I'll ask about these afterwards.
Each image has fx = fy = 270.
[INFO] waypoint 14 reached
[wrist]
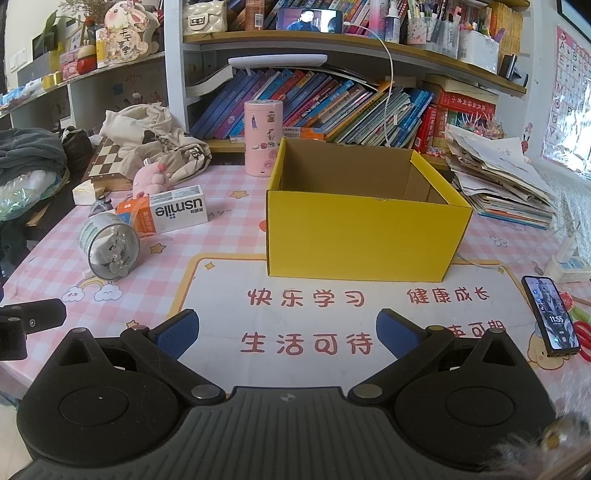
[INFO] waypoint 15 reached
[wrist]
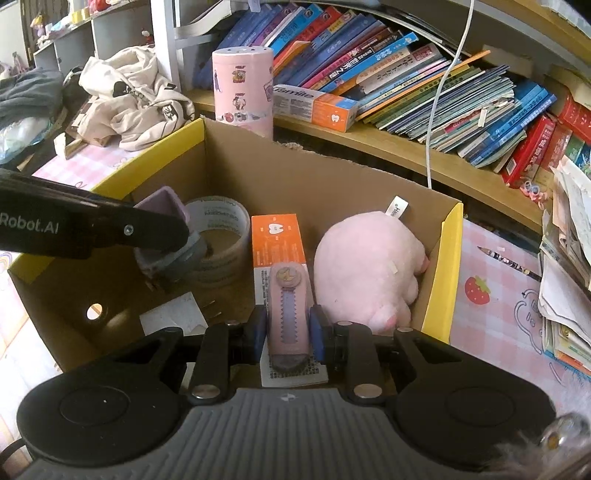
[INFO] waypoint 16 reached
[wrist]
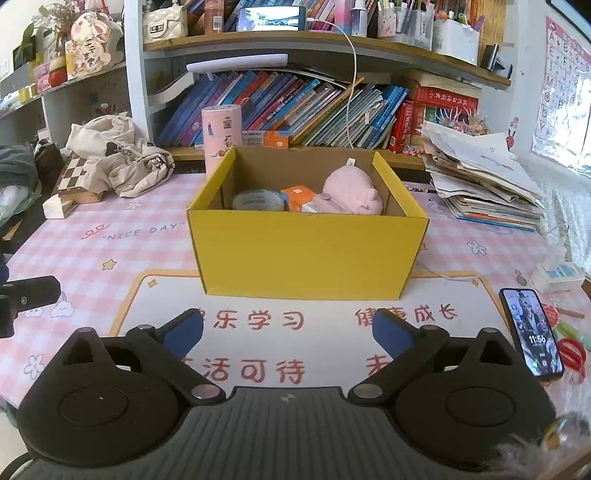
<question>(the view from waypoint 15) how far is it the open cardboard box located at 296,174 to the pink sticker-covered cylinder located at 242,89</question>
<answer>17.4 centimetres</answer>
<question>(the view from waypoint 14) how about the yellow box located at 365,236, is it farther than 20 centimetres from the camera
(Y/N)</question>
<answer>Y</answer>
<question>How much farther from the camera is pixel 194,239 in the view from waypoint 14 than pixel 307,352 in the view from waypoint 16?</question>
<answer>13.8 centimetres</answer>
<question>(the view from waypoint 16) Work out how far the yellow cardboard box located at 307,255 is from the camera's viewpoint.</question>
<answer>27.8 centimetres</answer>
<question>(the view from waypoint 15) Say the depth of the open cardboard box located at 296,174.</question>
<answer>22.3 centimetres</answer>
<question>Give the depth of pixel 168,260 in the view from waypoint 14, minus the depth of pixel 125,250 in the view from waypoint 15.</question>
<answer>15.2 centimetres</answer>
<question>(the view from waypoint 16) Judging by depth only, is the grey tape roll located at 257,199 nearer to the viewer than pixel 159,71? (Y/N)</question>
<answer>Y</answer>
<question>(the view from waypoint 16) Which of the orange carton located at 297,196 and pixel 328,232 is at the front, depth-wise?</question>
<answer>pixel 328,232</answer>
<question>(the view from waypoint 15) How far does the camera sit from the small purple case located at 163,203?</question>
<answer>15.4 centimetres</answer>
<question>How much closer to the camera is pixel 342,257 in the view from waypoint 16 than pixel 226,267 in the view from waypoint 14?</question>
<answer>7.8 centimetres</answer>
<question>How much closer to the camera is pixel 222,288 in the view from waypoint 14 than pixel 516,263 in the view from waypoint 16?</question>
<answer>5.0 centimetres</answer>
